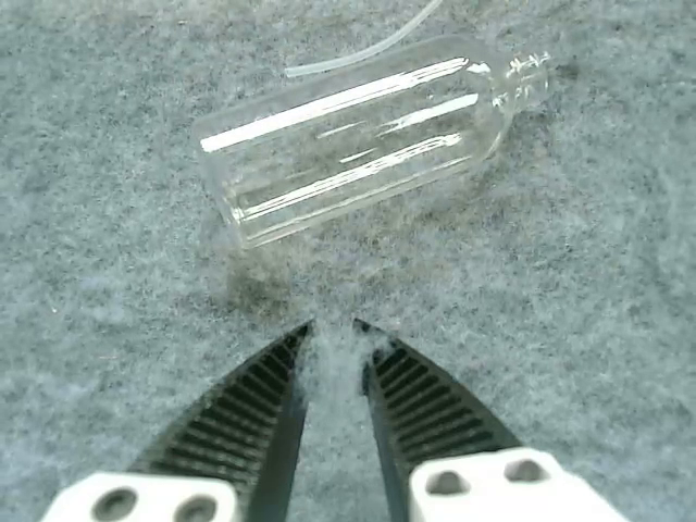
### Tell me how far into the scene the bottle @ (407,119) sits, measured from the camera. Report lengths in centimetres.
roughly 18.0 centimetres

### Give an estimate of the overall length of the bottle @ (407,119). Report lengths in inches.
roughly 5.2 inches

